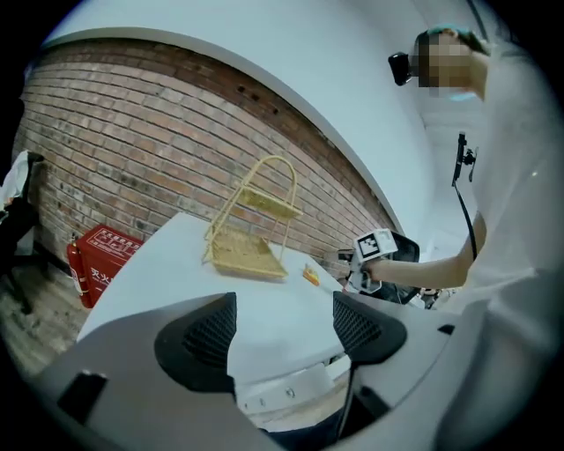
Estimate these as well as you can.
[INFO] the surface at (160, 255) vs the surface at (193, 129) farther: The surface at (193, 129).
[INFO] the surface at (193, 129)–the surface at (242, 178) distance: 31.2 centimetres.
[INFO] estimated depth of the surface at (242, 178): 58.5 centimetres.
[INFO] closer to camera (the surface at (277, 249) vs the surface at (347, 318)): The surface at (347, 318).
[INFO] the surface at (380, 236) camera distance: 28.7 centimetres.
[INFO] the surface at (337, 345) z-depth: 24.4 centimetres.
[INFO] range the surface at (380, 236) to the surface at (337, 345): 28.5 centimetres.
